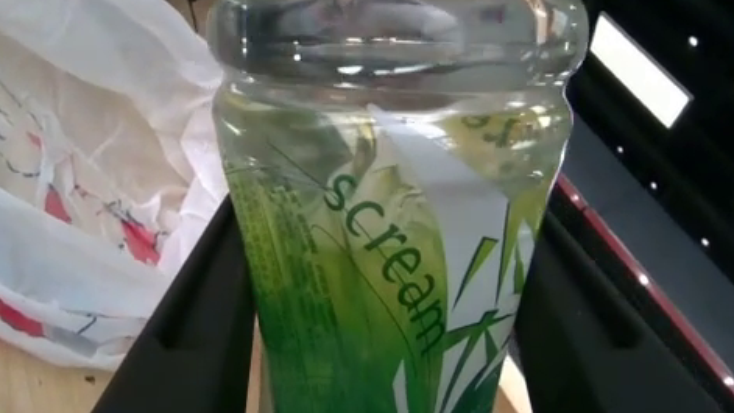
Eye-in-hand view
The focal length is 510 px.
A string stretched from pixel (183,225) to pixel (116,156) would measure 77 mm.
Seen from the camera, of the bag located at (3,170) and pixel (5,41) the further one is pixel (5,41).
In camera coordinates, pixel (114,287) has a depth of 235 mm.
